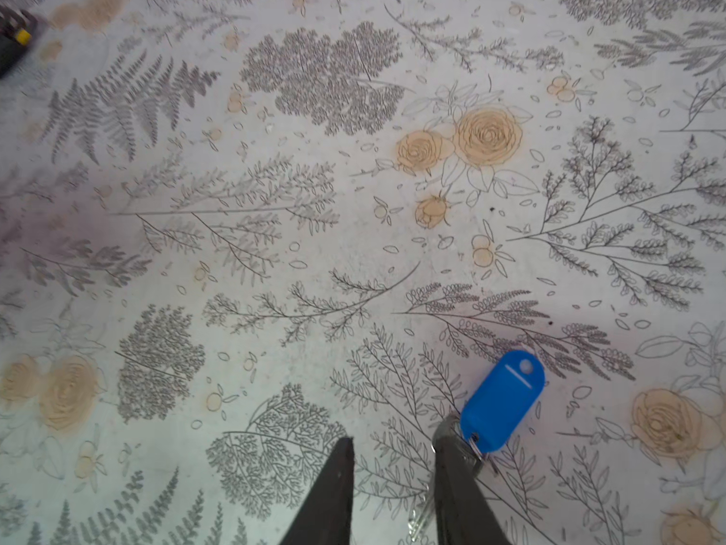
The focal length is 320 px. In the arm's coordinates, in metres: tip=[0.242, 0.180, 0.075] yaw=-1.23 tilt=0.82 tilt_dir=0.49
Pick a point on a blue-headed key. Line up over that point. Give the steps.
Blue-headed key: at (503, 399)
Spot straight below the gripper: (413, 431)
Offset right in the image ≈ 0.042 m
Offset up in the image ≈ 0.014 m
Image right, in the arm's axes = (cos(yaw), sin(yaw)) = (cos(-1.23), sin(-1.23)) = (0.334, -0.942)
Image up, in the arm's axes = (-sin(yaw), cos(yaw)) = (0.942, 0.334)
Move = offset right × image right + offset up × image up = 0.042 × (0.334, -0.942) + 0.014 × (0.942, 0.334) = (0.027, -0.035) m
New position = tip + move = (0.242, 0.180) + (0.027, -0.035) = (0.269, 0.145) m
Length of the move = √(0.027² + (-0.035)²) = 0.044 m
Lined up before moving (within 0.02 m)? 0.044 ≥ 0.02, so no
